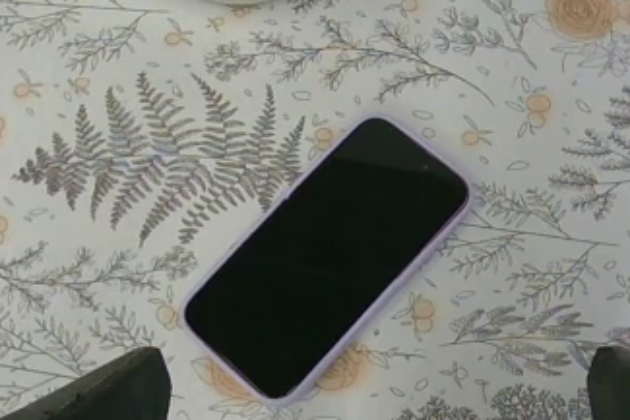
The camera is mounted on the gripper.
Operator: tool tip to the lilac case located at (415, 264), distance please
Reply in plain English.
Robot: The Euclidean distance from the gripper fingertips to the lilac case located at (415, 264) is 8.9 inches.
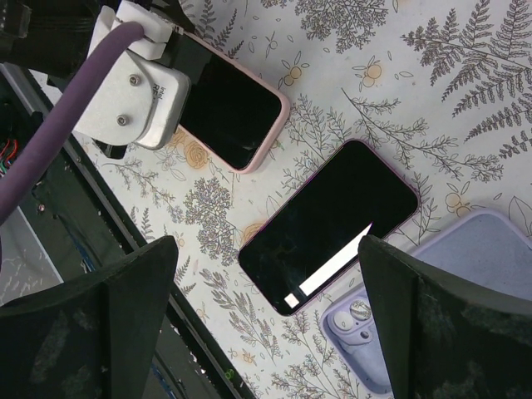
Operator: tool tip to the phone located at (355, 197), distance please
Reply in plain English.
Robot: The Euclidean distance from the gripper fingertips to the phone located at (355, 197) is 4.5 inches.
